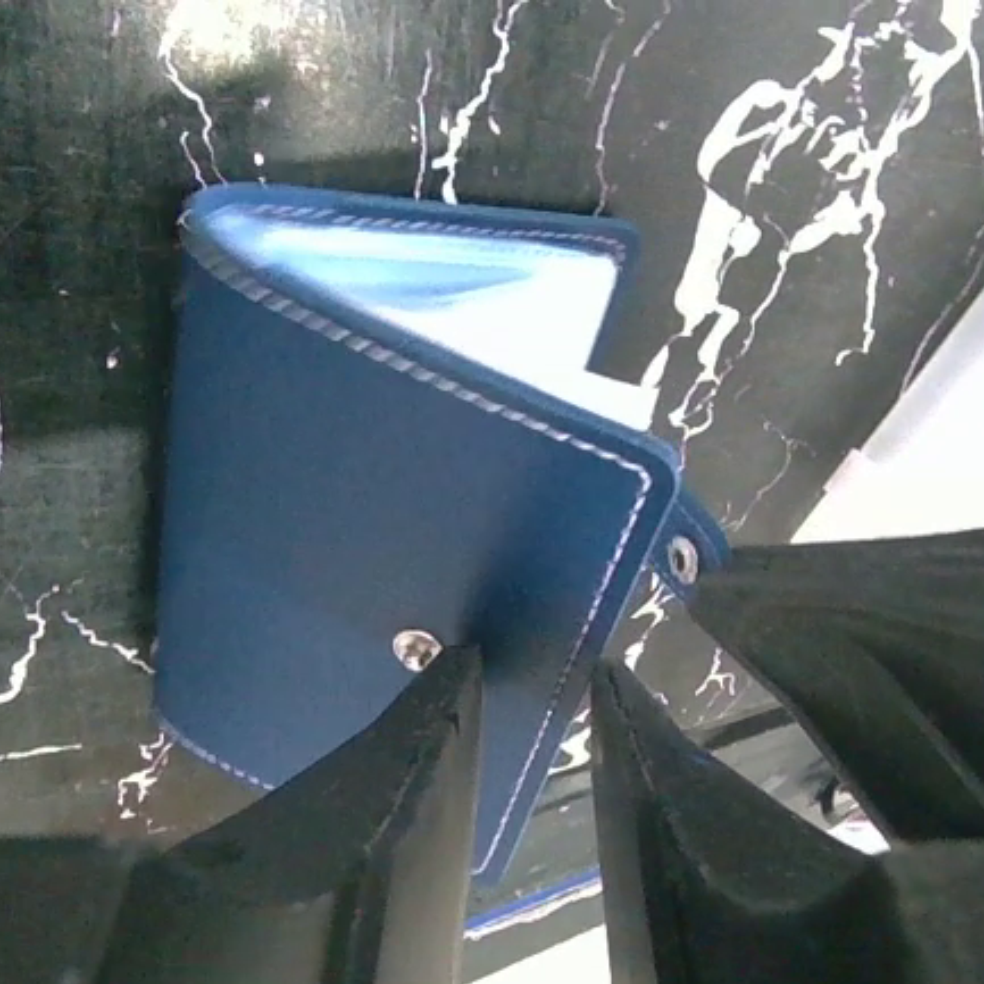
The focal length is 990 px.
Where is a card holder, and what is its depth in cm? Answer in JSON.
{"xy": [426, 501], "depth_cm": 14.0}
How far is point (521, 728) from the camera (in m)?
0.153
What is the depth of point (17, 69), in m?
0.116
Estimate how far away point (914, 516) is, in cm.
25.8
